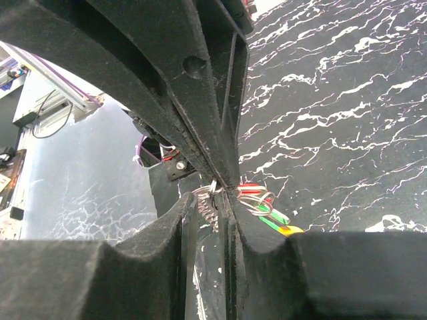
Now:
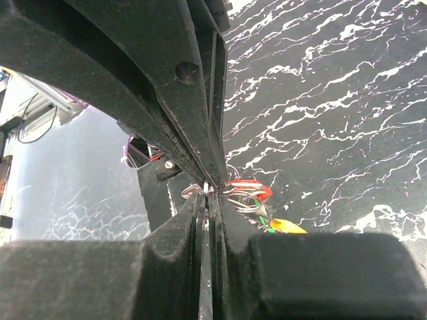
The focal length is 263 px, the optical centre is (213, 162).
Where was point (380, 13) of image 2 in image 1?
[395, 27]
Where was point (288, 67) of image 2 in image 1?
[302, 75]
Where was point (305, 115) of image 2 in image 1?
[318, 124]
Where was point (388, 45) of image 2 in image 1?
[403, 58]
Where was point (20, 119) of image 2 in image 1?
[35, 114]
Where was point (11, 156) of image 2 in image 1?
[24, 150]
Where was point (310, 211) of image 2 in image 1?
[319, 218]
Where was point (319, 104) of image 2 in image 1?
[331, 113]
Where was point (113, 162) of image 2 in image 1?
[125, 160]
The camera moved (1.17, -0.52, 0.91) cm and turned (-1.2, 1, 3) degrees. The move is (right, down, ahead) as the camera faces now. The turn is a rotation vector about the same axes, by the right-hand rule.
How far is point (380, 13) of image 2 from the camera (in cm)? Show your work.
Same point in image 1: (395, 27)
Lens distortion: small
Without the rotation = (395, 27) rotated by (1.2, -1, -3) degrees = (383, 12)
Disparity in x = 383 − 380 = 3 px, too small to triangulate
Depth ≈ 47.3 cm
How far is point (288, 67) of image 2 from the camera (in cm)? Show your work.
Same point in image 1: (302, 75)
Lens distortion: small
Without the rotation = (302, 75) rotated by (1.2, -1, -3) degrees = (293, 65)
Disparity in x = 293 − 288 = 5 px, too small to triangulate
Depth ≈ 50.5 cm
